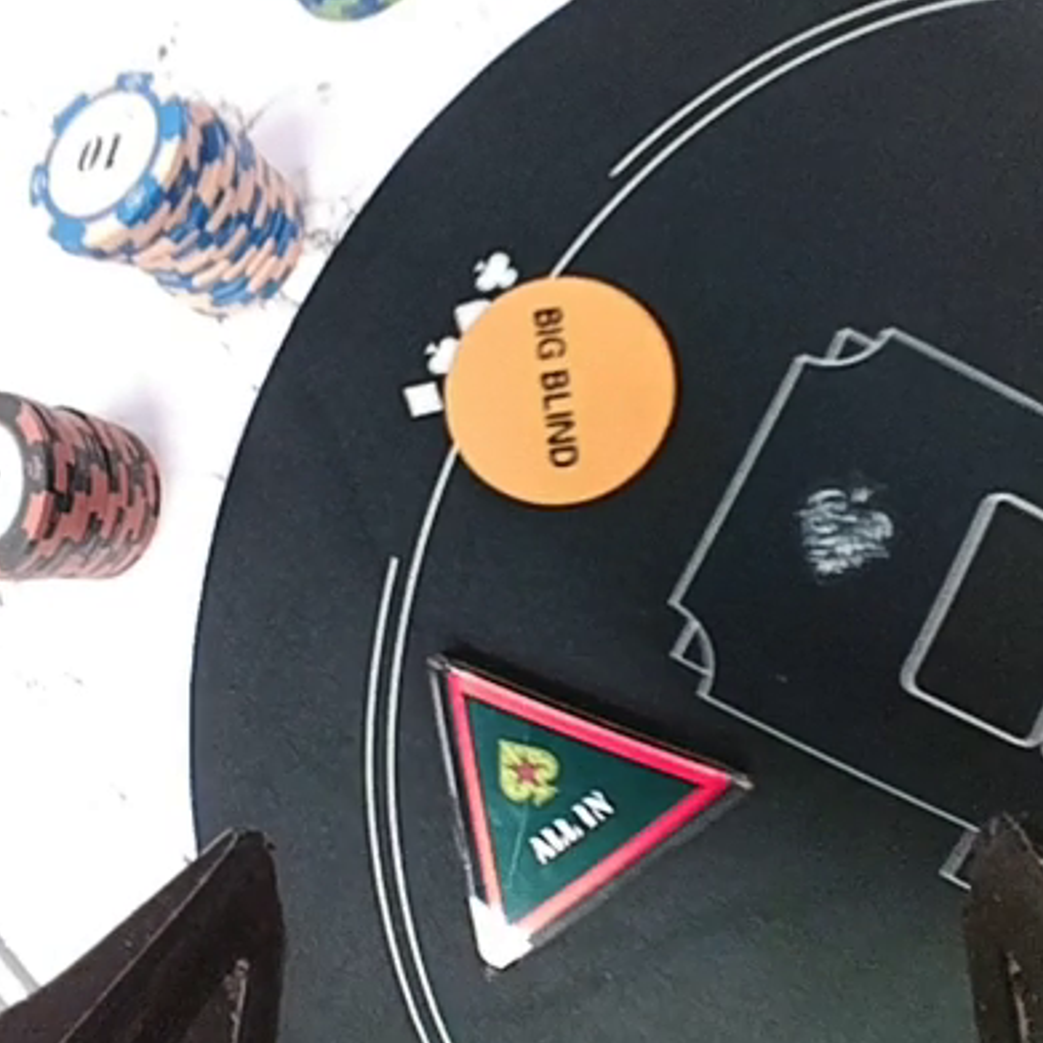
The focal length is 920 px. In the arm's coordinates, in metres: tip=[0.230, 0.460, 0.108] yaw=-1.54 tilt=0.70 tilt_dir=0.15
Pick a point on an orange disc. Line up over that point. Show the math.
Orange disc: at (561, 388)
Going straight down, the gripper lands at: (668, 776)
Gap right in the picture ≈ -0.021 m
Gap up in the picture ≈ 0.082 m
Picture right, in the arm's axes = (cos(yaw), sin(yaw)) = (cos(-1.54), sin(-1.54)) = (0.031, -1.000)
Picture up, in the arm's axes = (-sin(yaw), cos(yaw)) = (1.000, 0.031)
Move = gap right × picture right + gap up × picture up = -0.021 × (0.031, -1.000) + 0.082 × (1.000, 0.031) = (0.081, 0.024) m
Goal = tip + move = (0.230, 0.460) + (0.081, 0.024) = (0.311, 0.484) m
Distance to move = √(0.081² + 0.024²) = 0.084 m
Lined up to begin with (within 0.02 m)? 0.084 ≥ 0.02, so no
